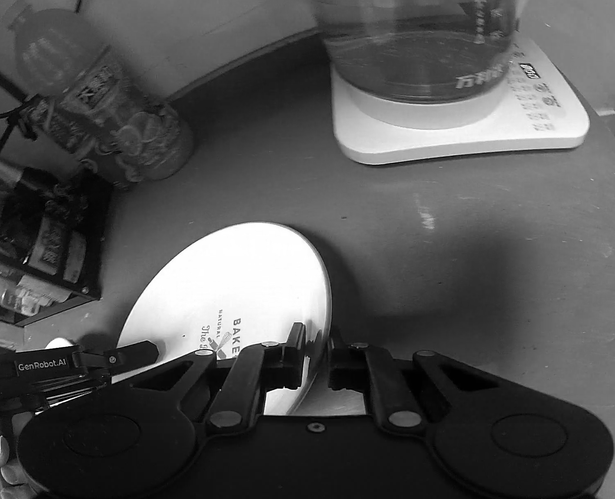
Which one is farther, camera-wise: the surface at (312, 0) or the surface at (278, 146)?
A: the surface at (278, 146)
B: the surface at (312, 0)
A
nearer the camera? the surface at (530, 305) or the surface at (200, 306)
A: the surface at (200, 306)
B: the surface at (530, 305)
B
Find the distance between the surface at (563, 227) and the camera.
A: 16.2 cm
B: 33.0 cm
A
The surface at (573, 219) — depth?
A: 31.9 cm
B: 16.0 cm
B
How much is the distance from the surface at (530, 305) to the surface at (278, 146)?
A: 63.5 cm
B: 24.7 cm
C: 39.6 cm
B
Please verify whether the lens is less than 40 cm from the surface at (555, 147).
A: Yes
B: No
A
